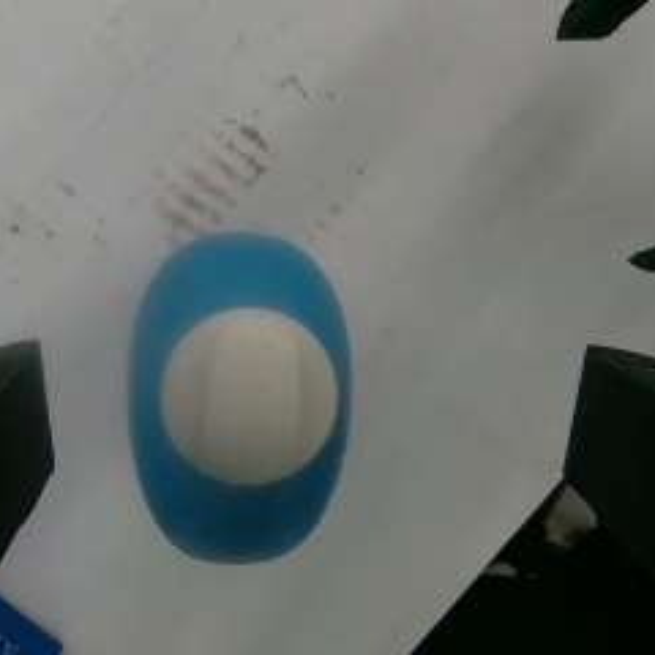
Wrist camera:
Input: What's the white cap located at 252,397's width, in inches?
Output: Roughly 1.3 in.
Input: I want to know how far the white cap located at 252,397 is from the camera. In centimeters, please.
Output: Roughly 10.2 cm.
